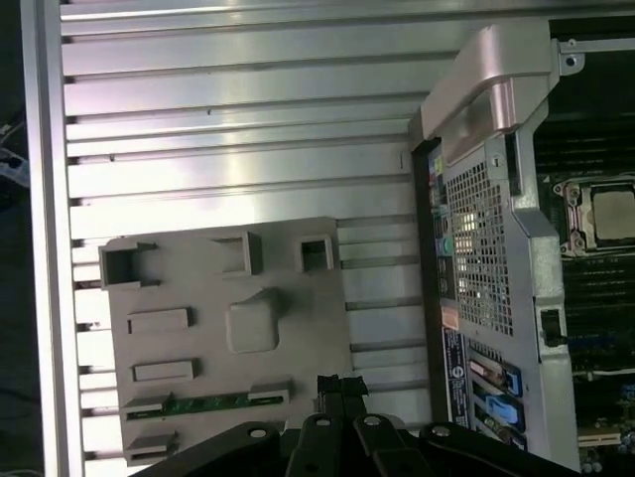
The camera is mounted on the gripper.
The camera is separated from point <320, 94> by 381 mm.
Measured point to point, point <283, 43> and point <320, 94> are 63 mm apart.
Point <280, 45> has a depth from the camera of 382 mm.
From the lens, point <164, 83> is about 378 mm away.
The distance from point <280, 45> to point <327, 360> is 306 mm.
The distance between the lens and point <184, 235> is 366 mm.
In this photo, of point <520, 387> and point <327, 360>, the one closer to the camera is point <520, 387>.
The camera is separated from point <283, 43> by 382 mm.
